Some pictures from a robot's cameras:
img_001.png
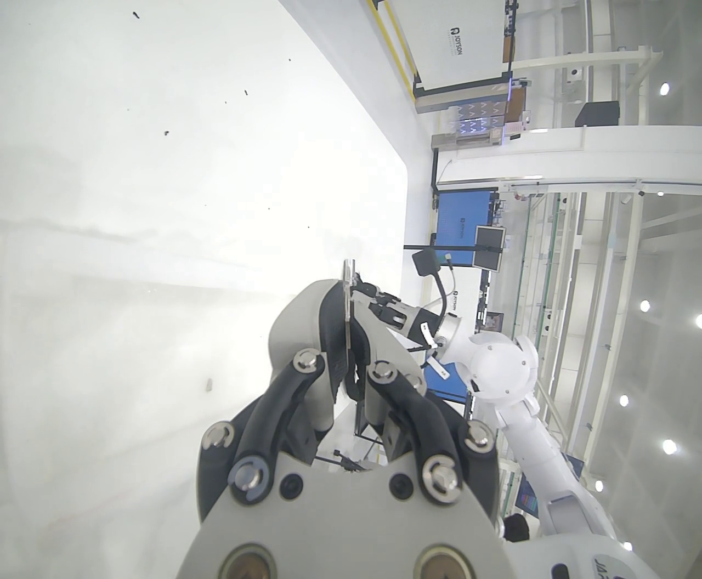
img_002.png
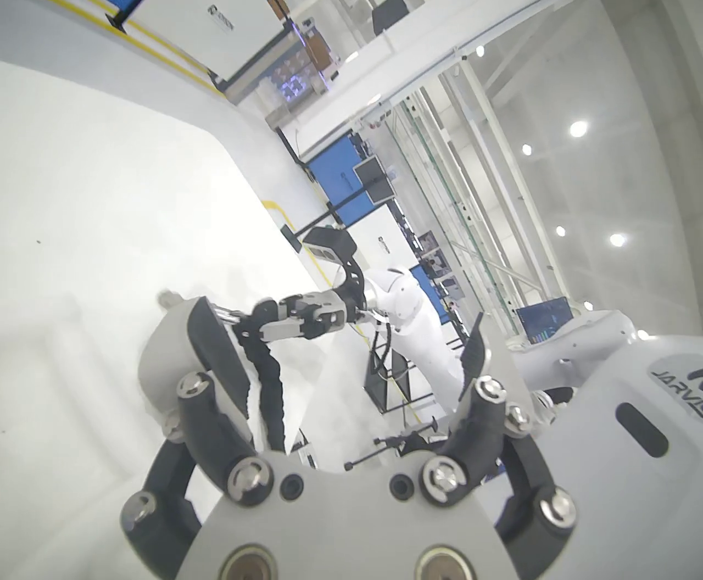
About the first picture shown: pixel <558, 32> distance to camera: 2891 mm
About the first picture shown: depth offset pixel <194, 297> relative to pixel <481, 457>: 153 mm
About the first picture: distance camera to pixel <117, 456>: 166 mm
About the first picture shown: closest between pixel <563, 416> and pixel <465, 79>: Pixel <465, 79>
